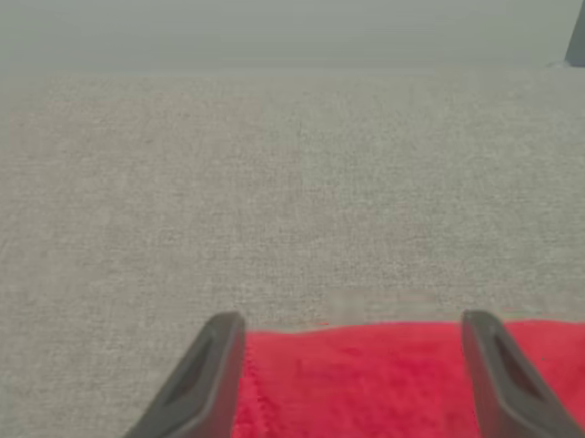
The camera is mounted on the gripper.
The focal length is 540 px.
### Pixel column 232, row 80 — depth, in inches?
Maybe 12.0 inches.

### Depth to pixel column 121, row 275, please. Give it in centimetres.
About 18.9 centimetres.

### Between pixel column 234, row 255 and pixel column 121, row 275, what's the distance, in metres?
Straight line: 0.038 metres.

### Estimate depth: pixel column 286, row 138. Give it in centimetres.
Somewhere near 25.3 centimetres.

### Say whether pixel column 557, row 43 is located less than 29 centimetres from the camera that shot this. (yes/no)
no

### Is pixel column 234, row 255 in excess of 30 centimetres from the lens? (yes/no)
no

